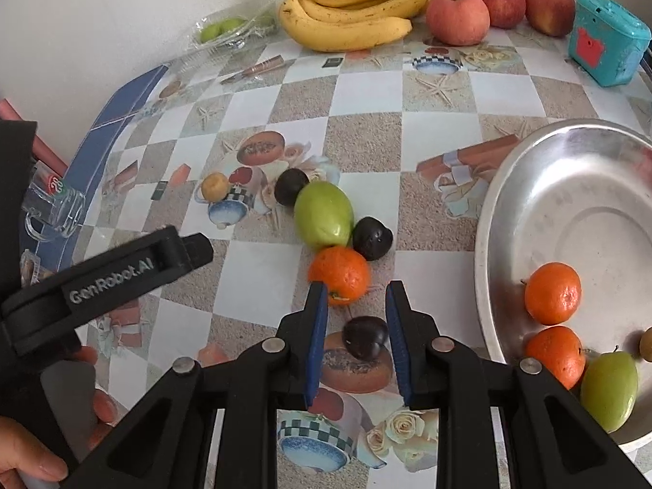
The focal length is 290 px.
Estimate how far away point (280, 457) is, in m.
0.142
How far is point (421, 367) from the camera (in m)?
0.071
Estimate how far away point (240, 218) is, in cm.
23.7
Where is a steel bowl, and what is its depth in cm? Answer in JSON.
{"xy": [585, 195], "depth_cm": 17.6}
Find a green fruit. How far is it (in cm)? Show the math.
Pixel: (324, 214)
Edge pixels: (294, 218), (352, 209)
Size in the image = √((352 - 294)² + (218 - 209)²) = 59 px
Real size ≈ 3.7 cm
Distance = focal length × real size / size in the image = 290 × 3.7 / 59 = 18.2 cm
